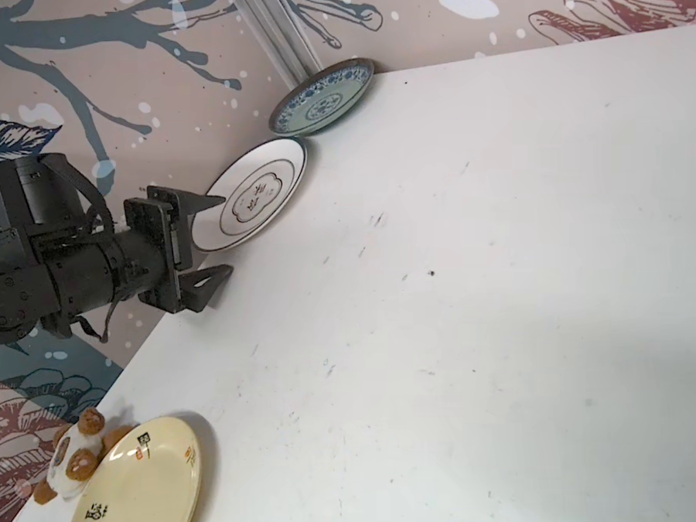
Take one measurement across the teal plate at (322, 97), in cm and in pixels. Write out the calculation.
Actual size: about 15.2 cm
Edge pixels: (274, 133), (375, 62)
Size in pixels = sqrt((375 - 274)^2 + (133 - 62)^2) = 123 px
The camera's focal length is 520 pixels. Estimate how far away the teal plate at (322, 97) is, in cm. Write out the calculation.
Distance = focal length * actual size / size in pixels = 520 * 15.2 / 123 = 64.3 cm
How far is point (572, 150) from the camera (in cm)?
40.8
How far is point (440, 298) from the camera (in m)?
0.40
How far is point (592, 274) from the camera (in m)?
0.34
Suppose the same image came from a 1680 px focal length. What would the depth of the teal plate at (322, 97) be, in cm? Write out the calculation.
Distance = focal length * actual size / size in pixels = 1680 * 15.2 / 123 = 207.6 cm
